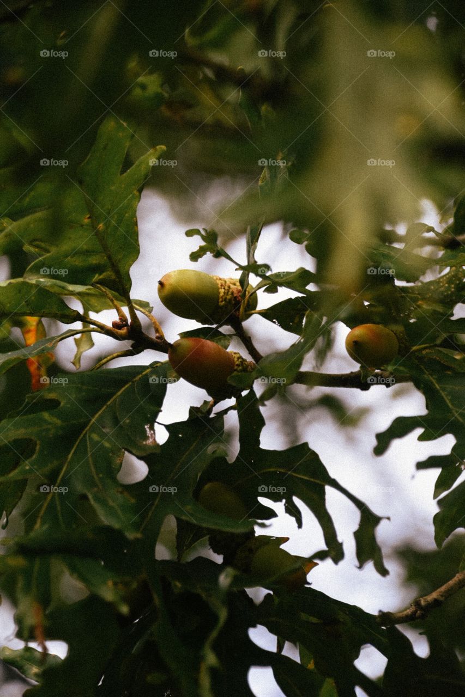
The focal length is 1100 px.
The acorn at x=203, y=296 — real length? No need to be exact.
3 cm.
